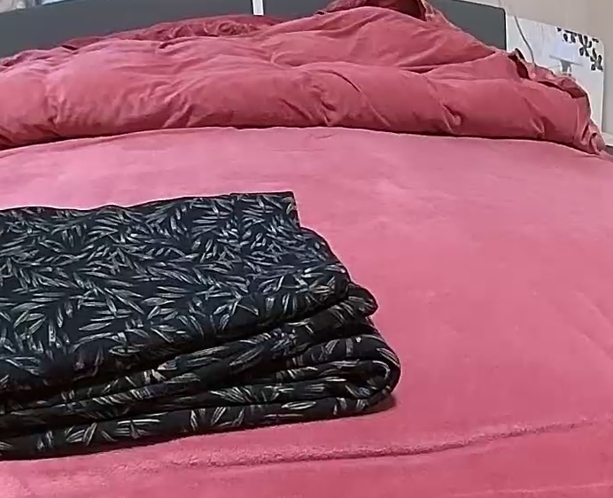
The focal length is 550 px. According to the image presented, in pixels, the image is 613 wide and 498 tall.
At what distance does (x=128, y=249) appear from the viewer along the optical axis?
0.31 meters

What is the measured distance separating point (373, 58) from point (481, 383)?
1.20 metres

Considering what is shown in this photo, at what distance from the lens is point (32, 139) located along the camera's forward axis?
97.8 centimetres

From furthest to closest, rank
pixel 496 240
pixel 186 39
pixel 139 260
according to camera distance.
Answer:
pixel 186 39 > pixel 496 240 > pixel 139 260

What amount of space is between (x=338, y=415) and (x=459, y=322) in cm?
13.1

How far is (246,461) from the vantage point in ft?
0.73

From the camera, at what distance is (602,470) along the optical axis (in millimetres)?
224

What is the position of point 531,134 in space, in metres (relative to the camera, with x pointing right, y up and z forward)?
(0.514, 0.274, 1.155)

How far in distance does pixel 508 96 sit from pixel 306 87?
465 millimetres

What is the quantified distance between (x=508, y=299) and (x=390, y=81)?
842mm

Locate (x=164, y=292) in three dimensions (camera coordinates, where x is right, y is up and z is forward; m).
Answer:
(-0.070, -0.021, 0.263)

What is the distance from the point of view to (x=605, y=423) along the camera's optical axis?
0.844 feet

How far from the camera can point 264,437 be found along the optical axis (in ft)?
0.77

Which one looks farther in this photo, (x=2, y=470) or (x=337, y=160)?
(x=337, y=160)

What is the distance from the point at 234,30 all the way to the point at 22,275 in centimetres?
143.1

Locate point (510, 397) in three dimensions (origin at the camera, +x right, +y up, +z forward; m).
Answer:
(0.112, -0.072, 0.273)

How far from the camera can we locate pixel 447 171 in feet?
2.47

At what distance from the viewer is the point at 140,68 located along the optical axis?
1069mm

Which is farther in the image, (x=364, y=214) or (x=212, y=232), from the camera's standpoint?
(x=364, y=214)

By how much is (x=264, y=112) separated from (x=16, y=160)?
46.8cm

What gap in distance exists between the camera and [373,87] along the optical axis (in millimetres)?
1102

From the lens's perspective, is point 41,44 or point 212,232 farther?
point 41,44

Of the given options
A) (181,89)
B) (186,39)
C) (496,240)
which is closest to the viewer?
(496,240)
